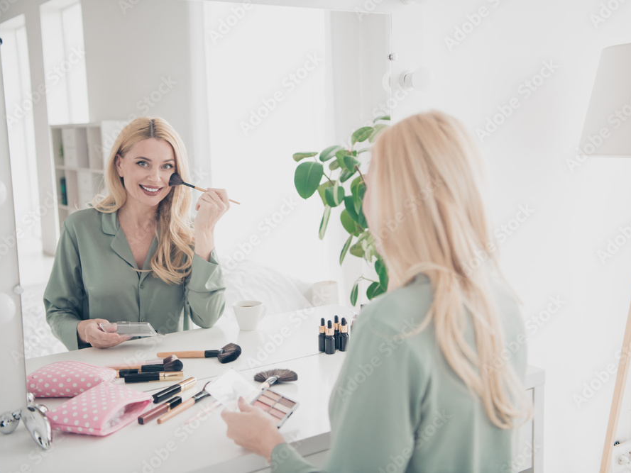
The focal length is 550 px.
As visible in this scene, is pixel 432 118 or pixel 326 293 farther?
pixel 326 293

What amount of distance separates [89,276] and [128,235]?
12 cm

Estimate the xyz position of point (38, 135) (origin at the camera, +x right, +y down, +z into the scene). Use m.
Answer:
(-0.54, -0.20, 1.08)

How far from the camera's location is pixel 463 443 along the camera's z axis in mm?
747

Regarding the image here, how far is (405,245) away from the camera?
778 mm

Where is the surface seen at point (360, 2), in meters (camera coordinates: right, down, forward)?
(0.12, -0.62, 1.47)

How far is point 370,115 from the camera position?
1.51 meters

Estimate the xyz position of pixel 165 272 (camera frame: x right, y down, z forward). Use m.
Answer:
(-0.34, 0.08, 1.25)

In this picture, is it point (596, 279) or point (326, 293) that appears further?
point (596, 279)

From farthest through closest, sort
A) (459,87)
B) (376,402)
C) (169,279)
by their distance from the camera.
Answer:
1. (459,87)
2. (169,279)
3. (376,402)

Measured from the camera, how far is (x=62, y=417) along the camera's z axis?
96 cm

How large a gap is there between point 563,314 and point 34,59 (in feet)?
6.11

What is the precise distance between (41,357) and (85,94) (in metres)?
0.54

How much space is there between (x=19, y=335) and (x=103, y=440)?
0.27m

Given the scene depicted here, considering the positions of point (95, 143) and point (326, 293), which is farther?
point (326, 293)

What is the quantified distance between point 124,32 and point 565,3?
1484 millimetres

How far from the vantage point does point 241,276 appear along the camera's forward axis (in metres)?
1.35

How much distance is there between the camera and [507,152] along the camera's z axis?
5.98 feet

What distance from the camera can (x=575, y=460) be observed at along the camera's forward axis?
2132 mm

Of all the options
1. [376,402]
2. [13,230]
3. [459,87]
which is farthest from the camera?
[459,87]

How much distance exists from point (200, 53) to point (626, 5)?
1618 mm

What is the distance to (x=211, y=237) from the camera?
1.28m

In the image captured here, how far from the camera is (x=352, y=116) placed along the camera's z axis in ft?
4.81
